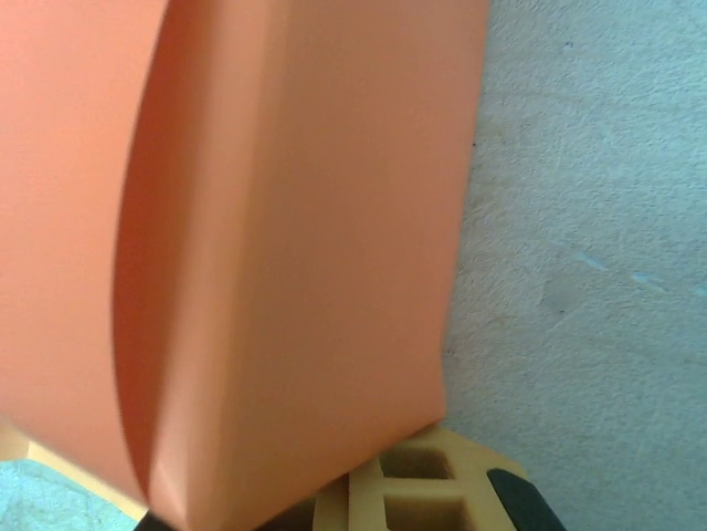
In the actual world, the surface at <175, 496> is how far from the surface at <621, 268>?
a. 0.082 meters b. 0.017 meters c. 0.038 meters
a
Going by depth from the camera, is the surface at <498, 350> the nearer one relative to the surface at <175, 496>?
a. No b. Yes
a
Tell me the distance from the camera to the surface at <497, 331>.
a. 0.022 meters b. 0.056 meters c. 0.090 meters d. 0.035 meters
c
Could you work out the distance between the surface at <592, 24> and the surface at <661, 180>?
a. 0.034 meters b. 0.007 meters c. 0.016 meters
a
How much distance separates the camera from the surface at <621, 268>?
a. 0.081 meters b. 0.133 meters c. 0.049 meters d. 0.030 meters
a
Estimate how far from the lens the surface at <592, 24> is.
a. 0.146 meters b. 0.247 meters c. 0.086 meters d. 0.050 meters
c
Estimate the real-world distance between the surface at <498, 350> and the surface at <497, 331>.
0.004 meters
